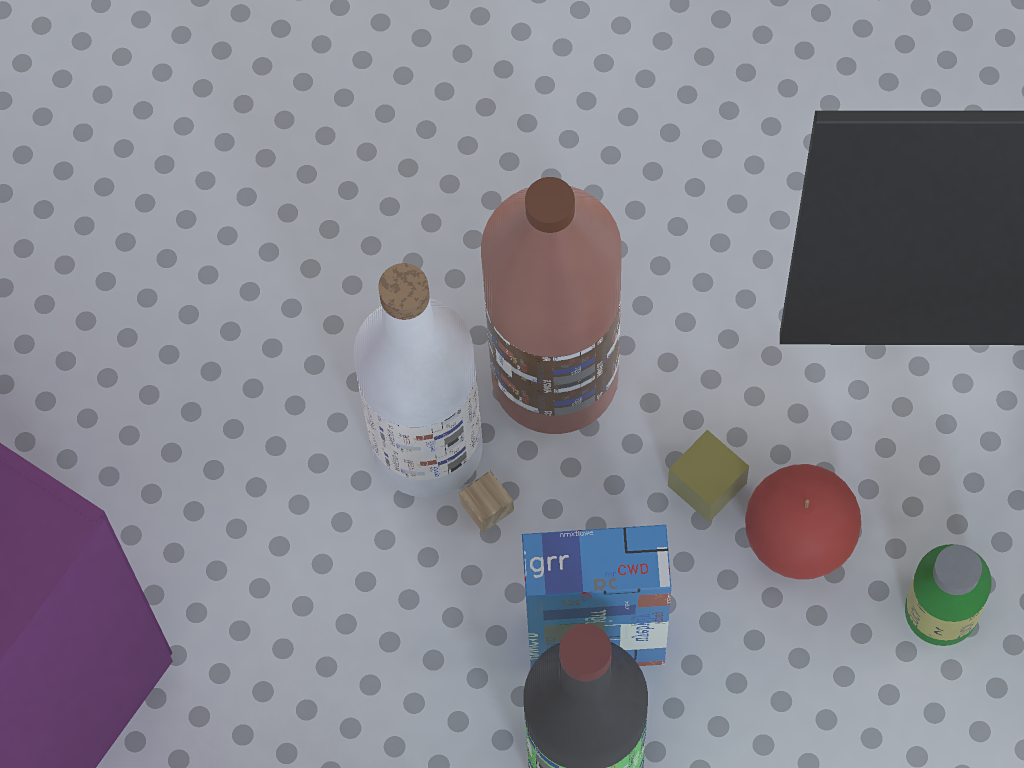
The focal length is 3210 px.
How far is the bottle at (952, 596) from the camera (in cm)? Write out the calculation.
Real size ≈ 4.9 cm
Edges: (912, 580), (982, 608)
Size in pixels = √((982 − 912)² + (608 − 580)²) = 75 px
Depth = focal length × real size / size in pixels = 3210 × 4.9 / 75 = 209.7 cm
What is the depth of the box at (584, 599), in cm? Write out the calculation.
Real size ≈ 9.0 cm
Edges: (526, 603), (670, 594)
Size in pixels = √((670 − 526)² + (603 − 594)²) = 144 px
Depth = focal length × real size / size in pixels = 3210 × 9.0 / 144 = 200.6 cm
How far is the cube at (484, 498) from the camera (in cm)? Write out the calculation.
Real size ≈ 3.0 cm
Edges: (473, 483), (499, 519)
Size in pixels = √((499 − 473)² + (519 − 483)²) = 44 px
Depth = focal length × real size / size in pixels = 3210 × 3.0 / 44 = 218.9 cm
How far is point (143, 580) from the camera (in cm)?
217.8
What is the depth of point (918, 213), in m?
1.901
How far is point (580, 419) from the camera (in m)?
2.188
